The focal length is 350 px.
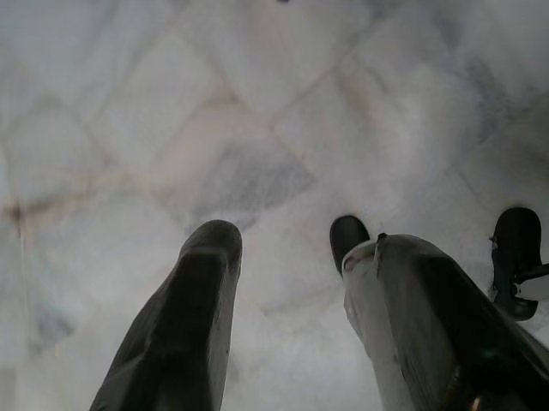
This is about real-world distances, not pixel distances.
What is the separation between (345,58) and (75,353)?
2.530 ft

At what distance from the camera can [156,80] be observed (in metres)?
0.653

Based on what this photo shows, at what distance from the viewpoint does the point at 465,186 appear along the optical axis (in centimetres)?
61.2

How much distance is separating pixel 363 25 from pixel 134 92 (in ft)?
1.457

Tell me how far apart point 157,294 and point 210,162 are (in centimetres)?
59.8

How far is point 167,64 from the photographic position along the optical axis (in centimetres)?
65.0

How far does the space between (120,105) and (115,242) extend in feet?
0.869

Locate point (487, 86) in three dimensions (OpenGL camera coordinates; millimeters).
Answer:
(370, 214, -609)

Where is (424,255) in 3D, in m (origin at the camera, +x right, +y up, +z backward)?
(0.033, -0.011, -0.079)

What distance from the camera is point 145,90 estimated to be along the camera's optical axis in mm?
656

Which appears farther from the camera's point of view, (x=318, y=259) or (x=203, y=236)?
(x=318, y=259)

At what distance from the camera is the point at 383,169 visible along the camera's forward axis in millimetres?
622

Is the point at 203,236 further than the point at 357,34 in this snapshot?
No

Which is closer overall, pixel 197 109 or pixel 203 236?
pixel 203 236

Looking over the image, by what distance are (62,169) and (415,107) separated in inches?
26.80

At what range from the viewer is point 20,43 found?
0.733 meters

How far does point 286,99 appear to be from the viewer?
2.079 feet

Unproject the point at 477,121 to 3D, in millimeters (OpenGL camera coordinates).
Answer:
(352, 153, -611)

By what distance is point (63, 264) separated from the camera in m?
0.681

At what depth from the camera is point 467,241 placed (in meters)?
0.615

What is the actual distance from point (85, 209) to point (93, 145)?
0.126 meters
